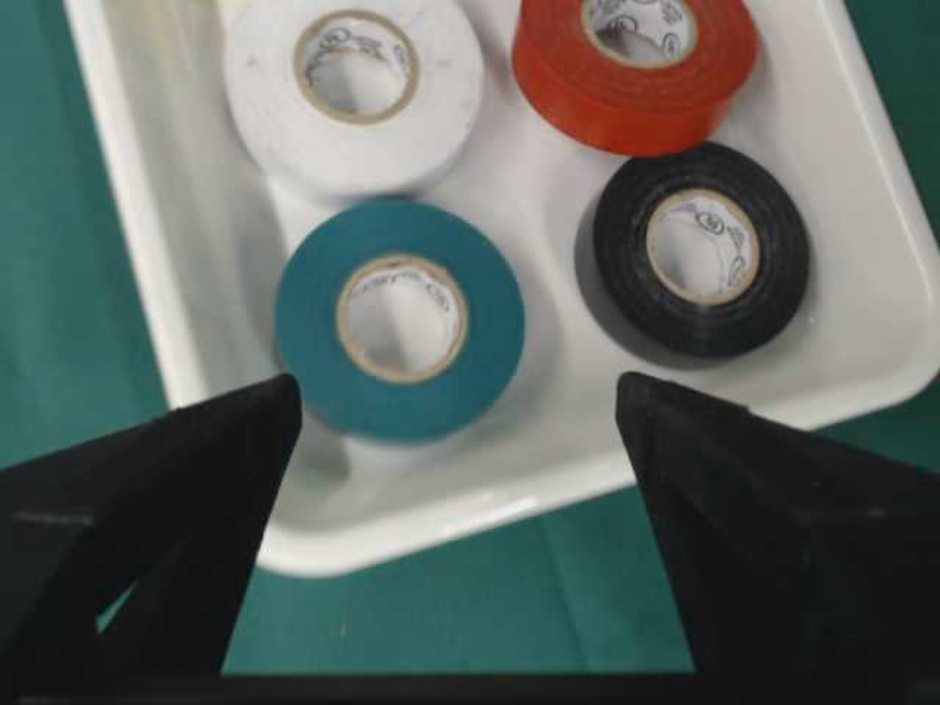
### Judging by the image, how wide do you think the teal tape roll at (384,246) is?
7.1 cm

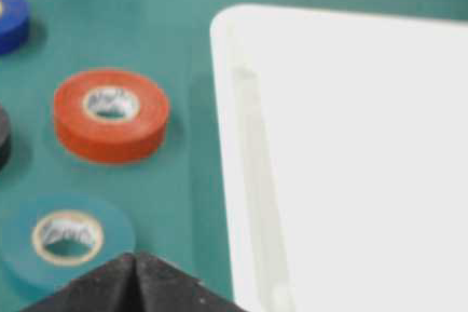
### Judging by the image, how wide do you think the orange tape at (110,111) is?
7.2 cm

